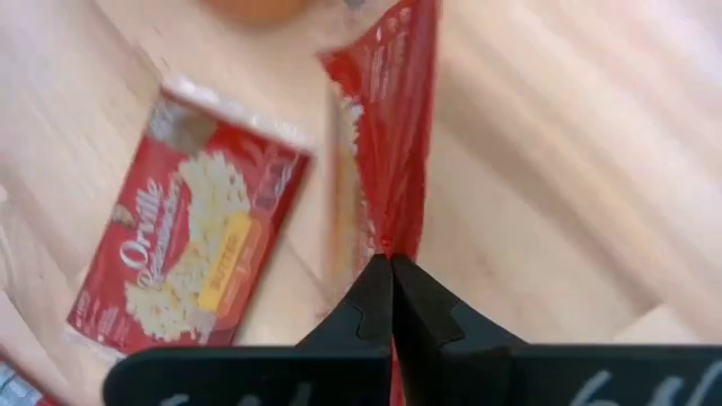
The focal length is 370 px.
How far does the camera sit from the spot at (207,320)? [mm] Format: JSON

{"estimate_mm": 216}

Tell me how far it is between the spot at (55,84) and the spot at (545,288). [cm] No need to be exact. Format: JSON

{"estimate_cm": 35}

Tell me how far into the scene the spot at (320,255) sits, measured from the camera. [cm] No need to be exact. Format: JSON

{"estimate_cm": 22}

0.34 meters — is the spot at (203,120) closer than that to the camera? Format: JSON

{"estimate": true}

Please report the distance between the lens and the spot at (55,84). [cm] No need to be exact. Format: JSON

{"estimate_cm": 26}

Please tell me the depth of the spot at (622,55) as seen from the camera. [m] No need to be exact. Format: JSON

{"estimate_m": 0.20}

